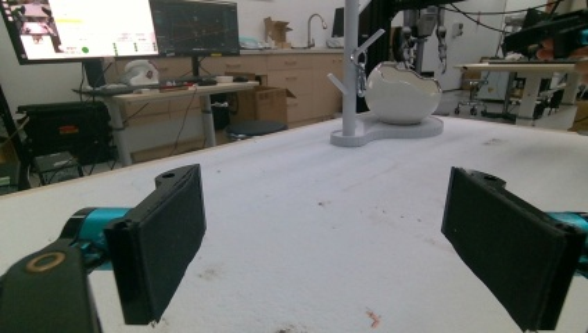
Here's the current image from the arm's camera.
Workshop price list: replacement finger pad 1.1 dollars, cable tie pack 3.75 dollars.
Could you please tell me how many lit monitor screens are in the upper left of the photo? Two
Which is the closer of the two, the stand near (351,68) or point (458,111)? stand near (351,68)
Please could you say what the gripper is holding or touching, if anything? Nothing
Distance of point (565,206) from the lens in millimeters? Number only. 300
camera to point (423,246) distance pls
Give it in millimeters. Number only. 237
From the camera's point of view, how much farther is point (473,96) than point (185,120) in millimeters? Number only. 829
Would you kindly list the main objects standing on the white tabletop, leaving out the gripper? There is a grey stand with slanted pegs and a shiny white rounded vessel.
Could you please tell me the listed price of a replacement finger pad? 1.1 dollars
